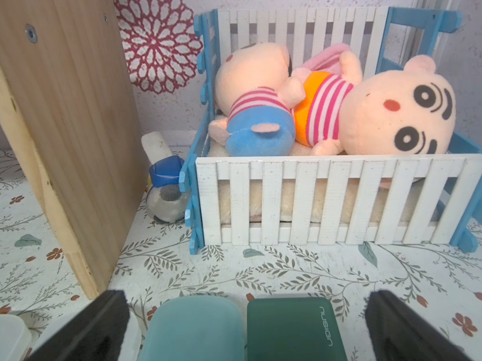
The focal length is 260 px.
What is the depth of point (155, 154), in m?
0.33
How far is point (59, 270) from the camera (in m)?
0.27
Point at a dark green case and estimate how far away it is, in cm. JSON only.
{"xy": [297, 360], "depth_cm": 17.7}
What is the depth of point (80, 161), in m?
0.22
